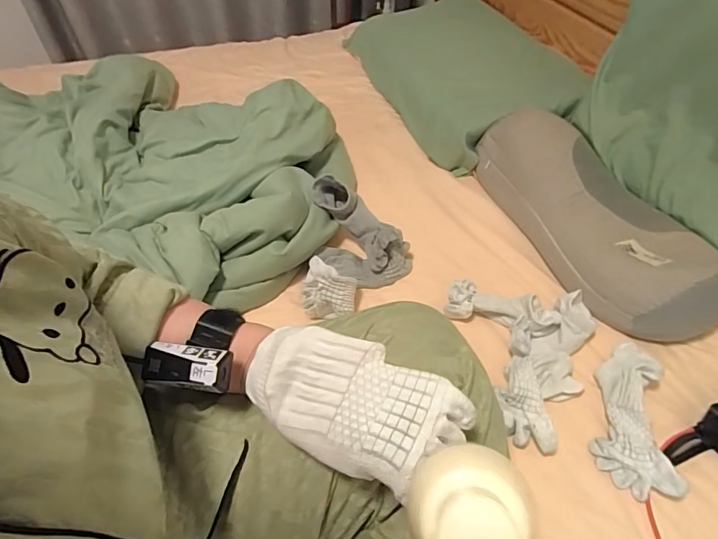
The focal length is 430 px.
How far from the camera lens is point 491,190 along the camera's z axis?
2.642 ft

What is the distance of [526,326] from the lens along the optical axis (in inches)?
23.24

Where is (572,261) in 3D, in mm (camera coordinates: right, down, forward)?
(319, -12, 649)

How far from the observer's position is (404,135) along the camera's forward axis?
3.246 ft

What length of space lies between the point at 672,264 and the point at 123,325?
662 millimetres

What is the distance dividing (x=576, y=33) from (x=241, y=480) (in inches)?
43.58

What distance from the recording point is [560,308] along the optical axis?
1.993ft

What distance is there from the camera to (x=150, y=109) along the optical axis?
3.140ft

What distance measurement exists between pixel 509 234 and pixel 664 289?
0.240m

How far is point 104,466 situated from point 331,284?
404 mm

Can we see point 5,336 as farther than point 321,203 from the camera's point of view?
No

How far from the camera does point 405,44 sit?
3.736ft

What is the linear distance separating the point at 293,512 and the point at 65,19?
5.872ft

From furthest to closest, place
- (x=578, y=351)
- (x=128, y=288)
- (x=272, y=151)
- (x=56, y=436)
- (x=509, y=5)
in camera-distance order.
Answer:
(x=509, y=5) > (x=272, y=151) > (x=578, y=351) > (x=128, y=288) > (x=56, y=436)

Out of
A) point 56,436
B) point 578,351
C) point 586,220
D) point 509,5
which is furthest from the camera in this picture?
point 509,5

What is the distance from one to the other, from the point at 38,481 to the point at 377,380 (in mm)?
212

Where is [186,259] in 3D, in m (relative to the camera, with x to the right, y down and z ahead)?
(-0.241, -0.014, 0.606)

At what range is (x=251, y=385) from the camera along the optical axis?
0.377m

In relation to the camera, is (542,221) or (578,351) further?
(542,221)

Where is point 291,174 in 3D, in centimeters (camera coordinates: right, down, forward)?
(-11.3, -16.0, 73.4)

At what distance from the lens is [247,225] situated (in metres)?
0.632

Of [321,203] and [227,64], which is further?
[227,64]

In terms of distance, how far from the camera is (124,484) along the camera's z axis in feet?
0.814
